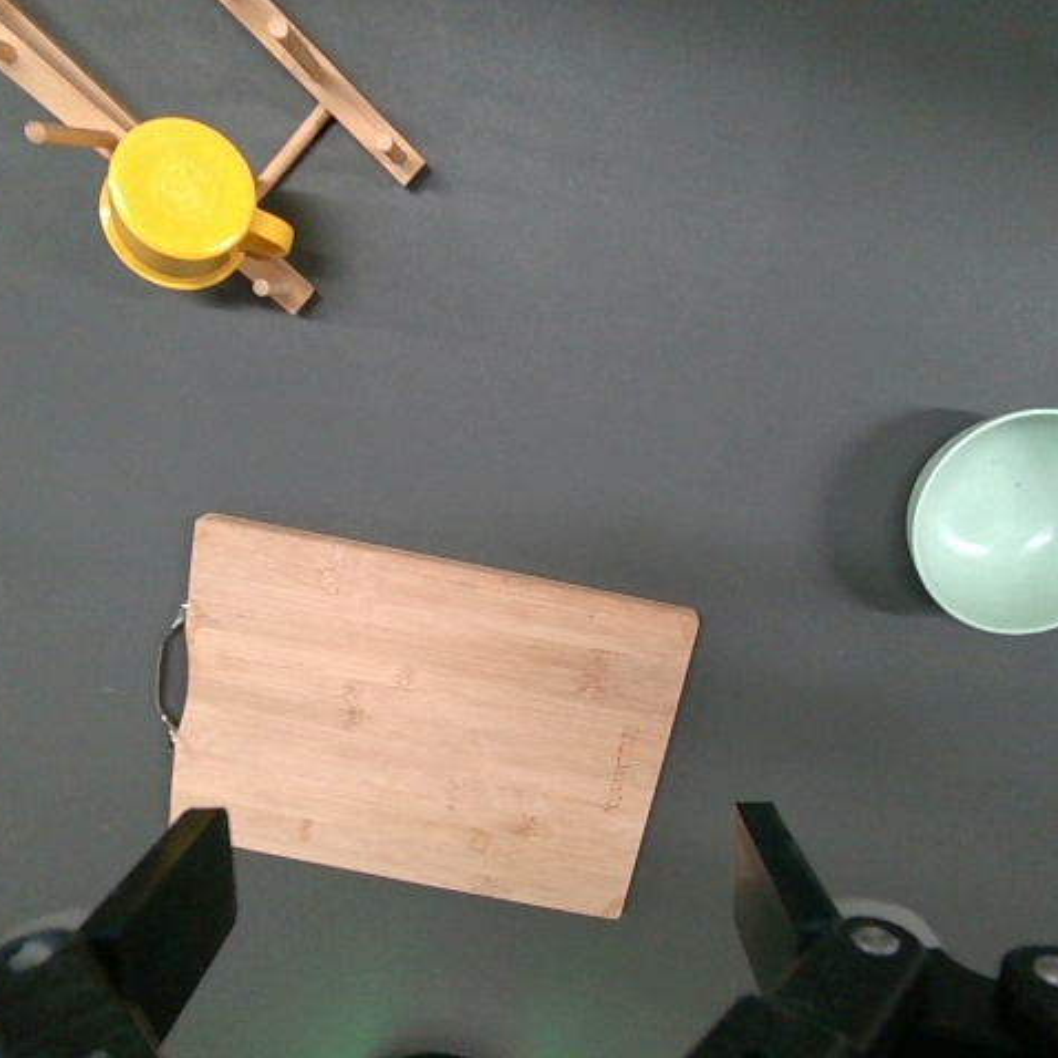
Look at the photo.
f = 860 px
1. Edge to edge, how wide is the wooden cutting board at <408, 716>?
Maybe 32.4 centimetres.
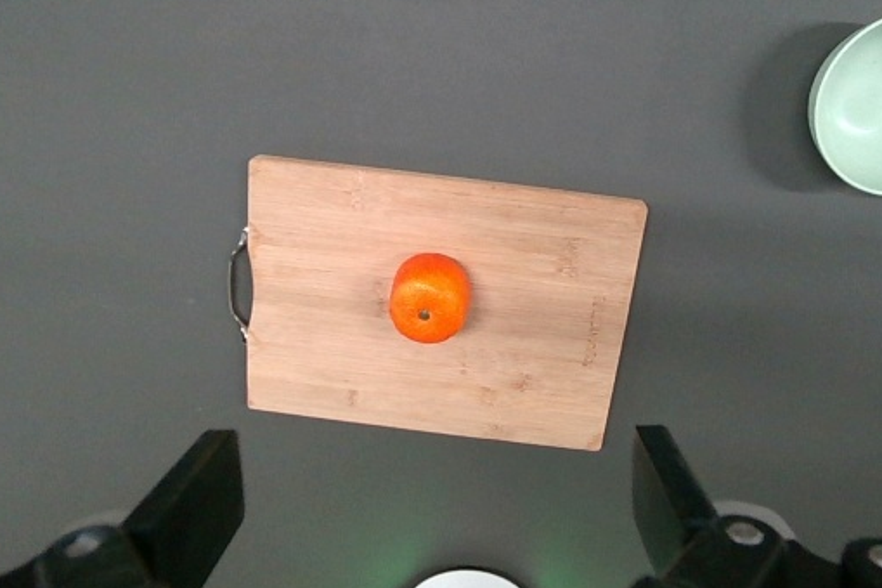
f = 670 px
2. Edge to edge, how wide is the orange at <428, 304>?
Maybe 6.2 centimetres.
